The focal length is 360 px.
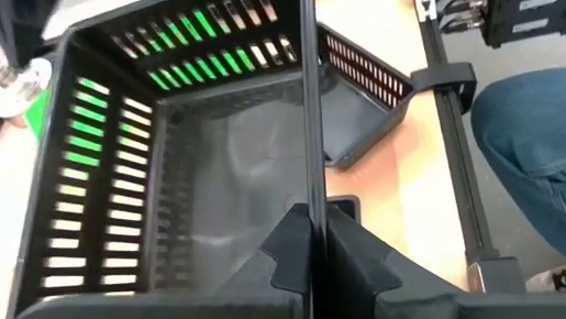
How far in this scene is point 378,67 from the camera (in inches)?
13.82

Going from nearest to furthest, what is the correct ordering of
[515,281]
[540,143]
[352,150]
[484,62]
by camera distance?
[515,281], [352,150], [540,143], [484,62]

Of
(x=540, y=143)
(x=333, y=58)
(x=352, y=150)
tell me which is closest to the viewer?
(x=352, y=150)

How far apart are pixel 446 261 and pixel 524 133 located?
305 millimetres

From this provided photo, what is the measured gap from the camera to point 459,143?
13.26 inches

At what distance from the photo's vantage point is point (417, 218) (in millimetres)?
316

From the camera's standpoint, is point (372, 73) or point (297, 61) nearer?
point (297, 61)

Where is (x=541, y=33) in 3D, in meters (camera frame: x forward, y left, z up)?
(0.540, -0.396, 0.193)

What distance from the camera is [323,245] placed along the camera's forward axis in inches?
3.55

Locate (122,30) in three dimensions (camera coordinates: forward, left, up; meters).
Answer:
(0.154, 0.070, 0.056)

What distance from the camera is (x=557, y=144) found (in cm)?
46.4

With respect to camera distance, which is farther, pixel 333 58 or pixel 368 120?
pixel 333 58

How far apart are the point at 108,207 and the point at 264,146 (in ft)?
0.245

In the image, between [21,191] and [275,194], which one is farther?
[21,191]

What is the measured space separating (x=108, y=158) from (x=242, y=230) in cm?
6.9

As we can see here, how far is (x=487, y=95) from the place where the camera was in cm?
54.8

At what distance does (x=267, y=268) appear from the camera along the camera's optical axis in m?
0.065

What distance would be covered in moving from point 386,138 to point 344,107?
62 millimetres

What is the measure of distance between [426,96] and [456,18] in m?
0.263

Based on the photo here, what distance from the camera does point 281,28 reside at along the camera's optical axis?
0.152 m

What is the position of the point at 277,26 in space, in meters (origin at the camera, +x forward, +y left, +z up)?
(0.151, 0.002, 0.056)

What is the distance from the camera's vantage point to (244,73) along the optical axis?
17.4cm

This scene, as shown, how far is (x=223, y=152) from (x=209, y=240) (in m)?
0.042
